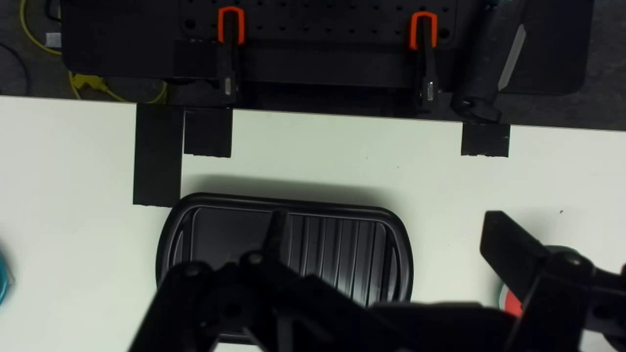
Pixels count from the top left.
Q: Is the camera closer to the spot at (20,30) than to the spot at (127,319)?
A: No.
Q: What's the camera's distance to the spot at (562,49)? A rough figure will do.
A: 41 centimetres.
Q: For this image, determine the depth of the spot at (103,67). A rough figure will do.
A: 40 centimetres.
Q: The spot at (34,231) closer than 20 centimetres to the lens?
A: No.
